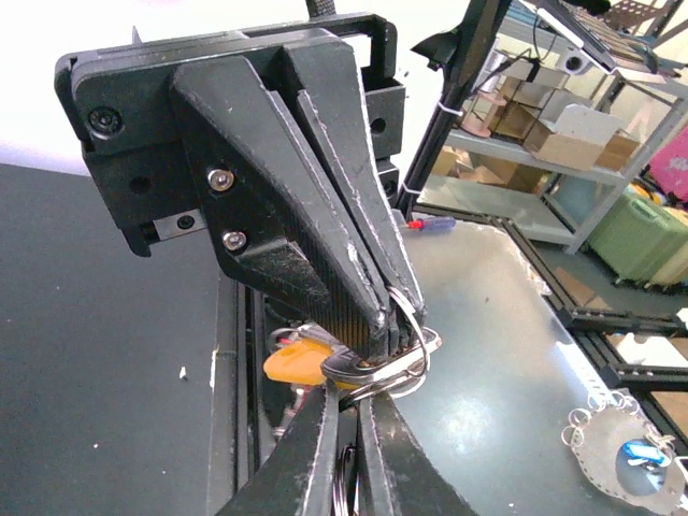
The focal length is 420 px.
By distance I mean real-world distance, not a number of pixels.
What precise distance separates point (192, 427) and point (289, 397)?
0.100 m

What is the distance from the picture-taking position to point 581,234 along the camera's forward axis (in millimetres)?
2883

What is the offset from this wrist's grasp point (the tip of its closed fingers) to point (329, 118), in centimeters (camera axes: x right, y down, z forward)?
(-0.4, -6.6, 0.3)

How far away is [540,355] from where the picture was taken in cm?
61.7

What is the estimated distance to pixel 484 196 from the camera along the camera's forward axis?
296.3 cm

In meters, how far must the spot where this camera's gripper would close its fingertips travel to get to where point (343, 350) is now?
0.013

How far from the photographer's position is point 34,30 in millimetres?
546

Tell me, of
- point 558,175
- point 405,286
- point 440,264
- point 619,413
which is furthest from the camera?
point 558,175

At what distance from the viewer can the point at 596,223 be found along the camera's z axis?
9.277 feet

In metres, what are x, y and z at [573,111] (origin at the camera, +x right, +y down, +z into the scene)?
(1.185, -0.779, 2.175)

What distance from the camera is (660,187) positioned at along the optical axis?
3299 millimetres

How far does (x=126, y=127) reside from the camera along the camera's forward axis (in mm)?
107

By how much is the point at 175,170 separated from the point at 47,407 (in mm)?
347

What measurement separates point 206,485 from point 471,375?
341 mm

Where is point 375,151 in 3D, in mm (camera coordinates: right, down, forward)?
(11, -41, 156)

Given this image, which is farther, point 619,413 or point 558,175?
point 558,175

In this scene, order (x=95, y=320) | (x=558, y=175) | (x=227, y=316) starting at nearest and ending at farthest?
(x=95, y=320) < (x=227, y=316) < (x=558, y=175)

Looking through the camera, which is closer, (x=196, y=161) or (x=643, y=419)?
(x=196, y=161)

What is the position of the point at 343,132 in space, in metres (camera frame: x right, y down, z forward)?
(0.000, -0.030, 0.097)

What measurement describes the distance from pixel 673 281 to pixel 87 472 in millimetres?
3617

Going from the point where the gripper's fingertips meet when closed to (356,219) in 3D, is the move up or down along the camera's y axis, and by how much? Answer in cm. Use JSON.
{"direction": "up", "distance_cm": 4.2}

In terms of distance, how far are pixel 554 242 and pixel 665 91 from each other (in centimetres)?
103.9

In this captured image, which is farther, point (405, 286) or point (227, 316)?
point (227, 316)

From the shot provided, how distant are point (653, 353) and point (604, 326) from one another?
3.94 inches

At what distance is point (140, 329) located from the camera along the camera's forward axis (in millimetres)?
446

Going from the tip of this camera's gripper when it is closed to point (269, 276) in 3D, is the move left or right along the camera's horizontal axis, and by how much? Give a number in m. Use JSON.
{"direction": "left", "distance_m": 0.022}

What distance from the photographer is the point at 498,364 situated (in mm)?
572
